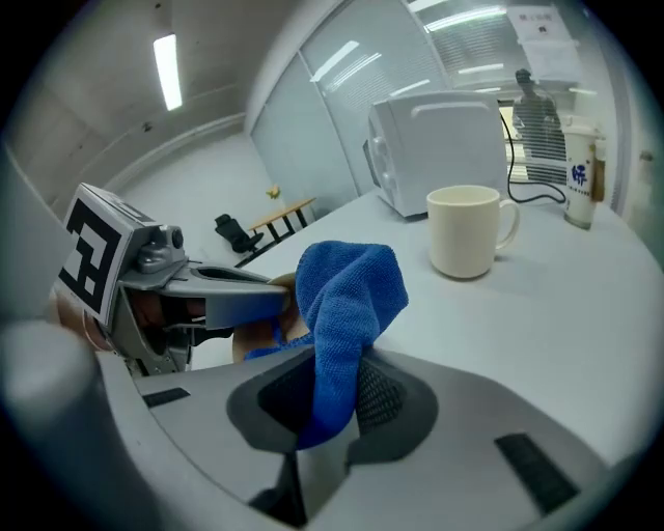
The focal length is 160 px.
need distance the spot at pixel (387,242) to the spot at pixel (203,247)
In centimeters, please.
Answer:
Taking depth into account, the spot at pixel (387,242) and the spot at pixel (203,247) are 356.7cm apart.
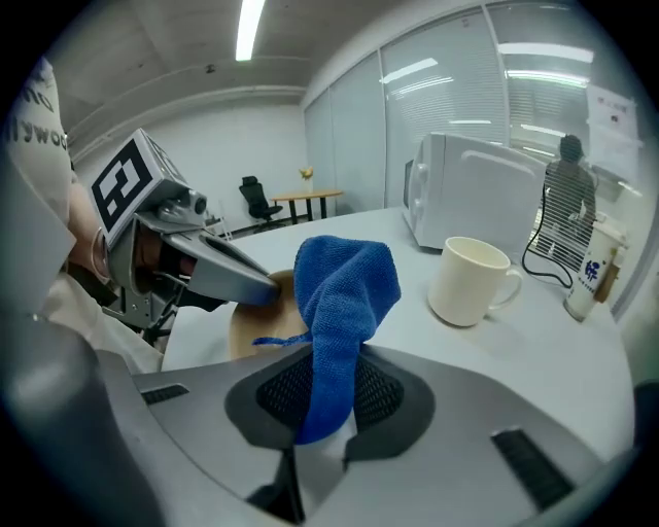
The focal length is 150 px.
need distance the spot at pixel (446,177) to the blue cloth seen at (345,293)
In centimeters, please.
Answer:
Taking depth into account, the spot at pixel (446,177) and the blue cloth seen at (345,293) are 31.0cm apart.
